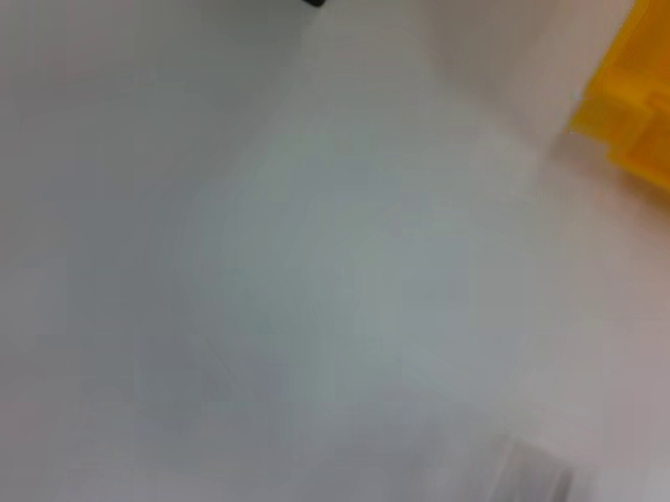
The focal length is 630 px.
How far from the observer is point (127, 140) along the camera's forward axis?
0.226 meters

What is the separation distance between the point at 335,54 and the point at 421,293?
0.092 metres

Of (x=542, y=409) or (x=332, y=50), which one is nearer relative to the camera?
(x=542, y=409)

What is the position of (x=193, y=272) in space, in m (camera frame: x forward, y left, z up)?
(0.214, 0.050, -0.007)

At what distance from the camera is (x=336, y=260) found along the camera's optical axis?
212mm

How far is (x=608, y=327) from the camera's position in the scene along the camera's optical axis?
20.3 cm

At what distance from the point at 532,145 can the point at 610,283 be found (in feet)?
0.173

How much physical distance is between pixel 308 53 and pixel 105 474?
15.7 centimetres

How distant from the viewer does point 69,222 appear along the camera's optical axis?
0.724 feet

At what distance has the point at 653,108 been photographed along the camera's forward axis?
0.164m

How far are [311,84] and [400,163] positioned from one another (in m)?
0.044

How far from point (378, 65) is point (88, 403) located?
15.1cm

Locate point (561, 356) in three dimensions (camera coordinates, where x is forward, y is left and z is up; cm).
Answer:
(20.1, -6.9, -3.3)

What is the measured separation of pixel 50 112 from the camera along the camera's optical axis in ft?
0.755

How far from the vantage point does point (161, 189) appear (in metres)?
0.221

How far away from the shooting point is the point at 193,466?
20.1 centimetres

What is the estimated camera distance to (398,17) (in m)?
0.230

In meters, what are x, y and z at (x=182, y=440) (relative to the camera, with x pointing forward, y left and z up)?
(0.203, 0.051, -0.060)

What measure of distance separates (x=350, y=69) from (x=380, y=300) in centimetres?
8.4
